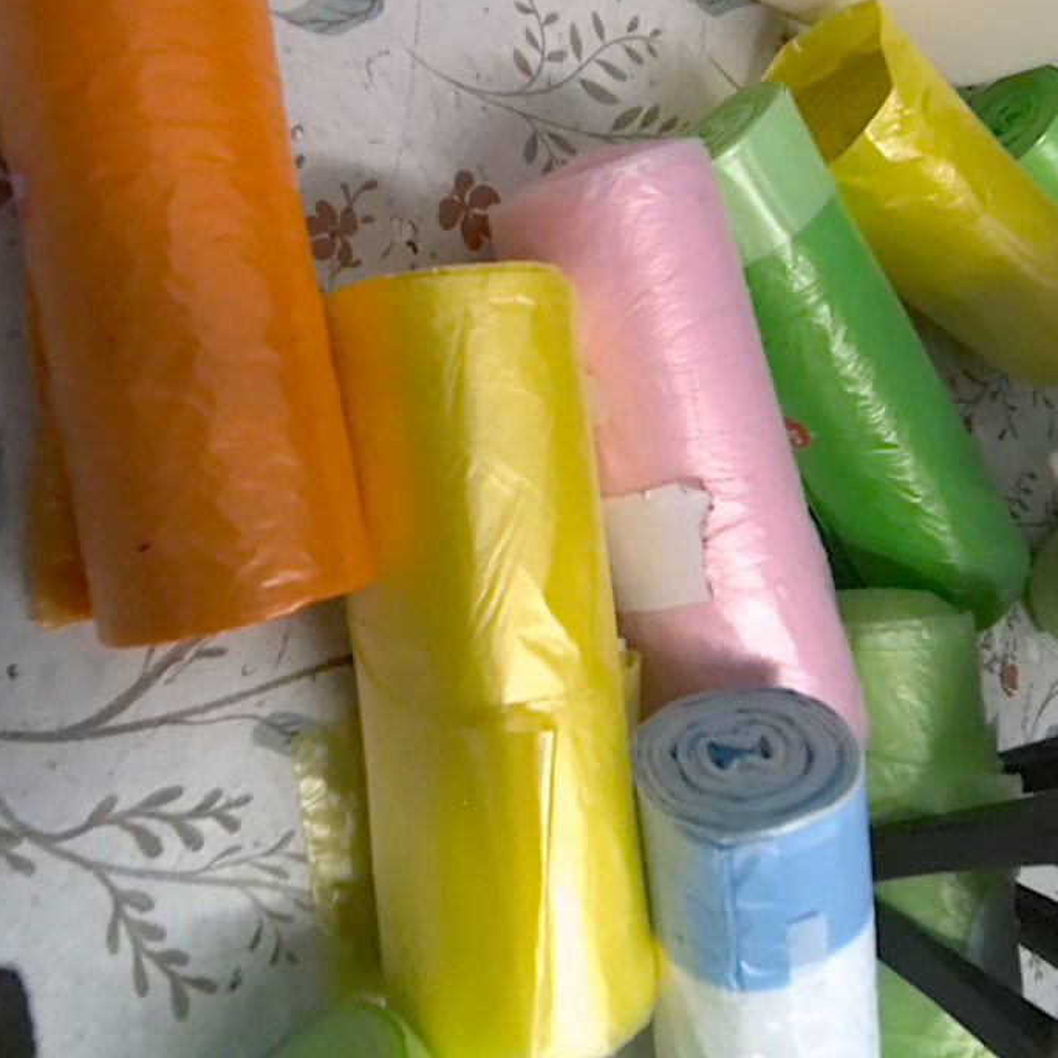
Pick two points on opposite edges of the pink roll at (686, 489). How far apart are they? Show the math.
Physical size ≈ 10.4 cm
Edge pixels: (590, 153), (743, 685)
Size in pixels = √((743 − 590)² + (685 − 153)²) = 554 px
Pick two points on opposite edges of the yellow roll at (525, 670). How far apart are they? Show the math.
Physical size ≈ 4.6 cm
Edge pixels: (359, 689), (622, 660)
Size in pixels = √((622 − 359)² + (689 − 660)²) = 265 px
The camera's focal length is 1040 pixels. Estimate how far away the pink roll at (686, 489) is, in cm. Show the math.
Depth = focal length × physical size / size in pixels = 1040 × 10.4 / 554 = 19.5 cm
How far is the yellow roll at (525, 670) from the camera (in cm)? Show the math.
Depth = focal length × physical size / size in pixels = 1040 × 4.6 / 265 = 18.1 cm
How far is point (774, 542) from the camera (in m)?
0.214
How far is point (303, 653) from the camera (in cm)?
19.9
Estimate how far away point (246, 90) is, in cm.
16.2
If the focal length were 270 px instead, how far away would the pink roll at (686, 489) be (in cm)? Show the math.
Depth = focal length × physical size / size in pixels = 270 × 10.4 / 554 = 5.1 cm
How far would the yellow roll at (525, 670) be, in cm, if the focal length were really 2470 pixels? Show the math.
Depth = focal length × physical size / size in pixels = 2470 × 4.6 / 265 = 42.9 cm
